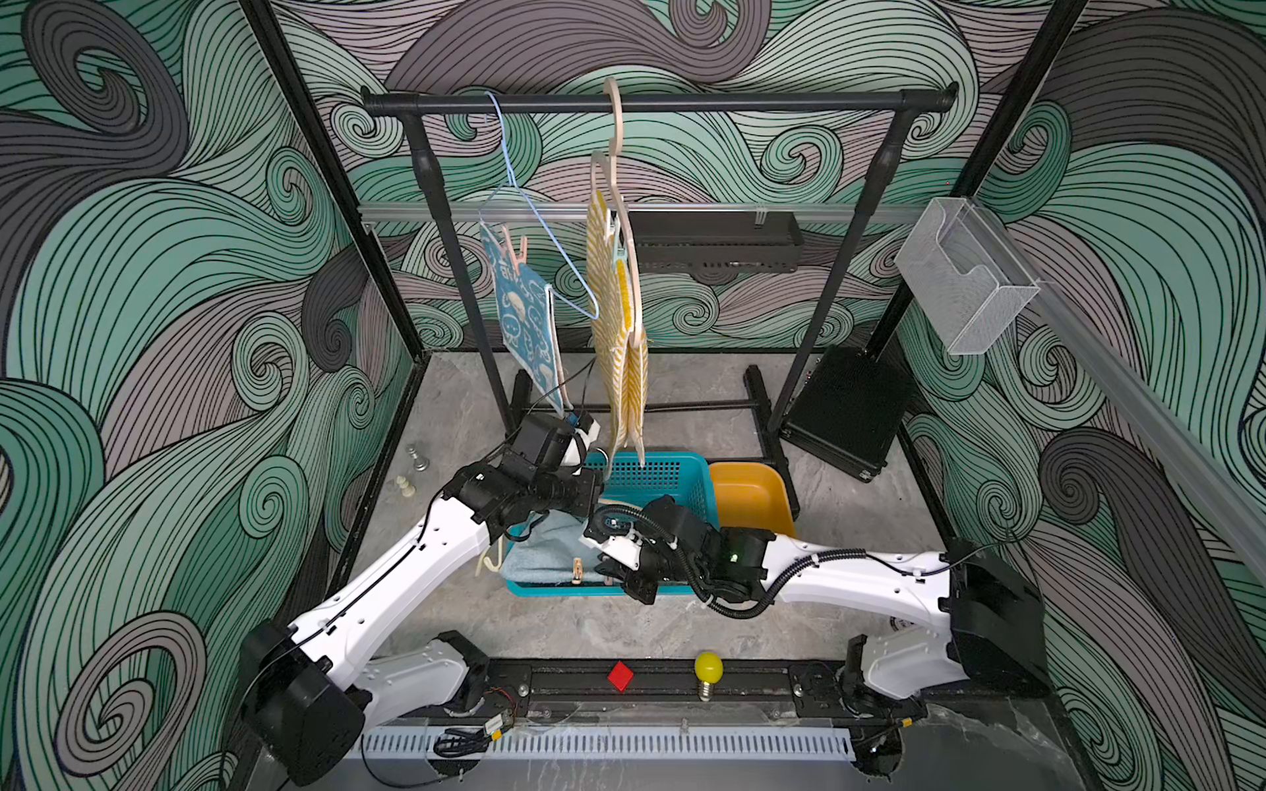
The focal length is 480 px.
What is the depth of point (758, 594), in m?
0.55
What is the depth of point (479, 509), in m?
0.51
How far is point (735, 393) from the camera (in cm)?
115.5
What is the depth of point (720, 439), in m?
1.06
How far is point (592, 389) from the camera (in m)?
0.69
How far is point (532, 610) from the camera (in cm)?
83.3
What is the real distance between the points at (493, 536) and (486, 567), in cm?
27.8
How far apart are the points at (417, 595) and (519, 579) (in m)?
0.31
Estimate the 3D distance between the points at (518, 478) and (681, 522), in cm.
20.2
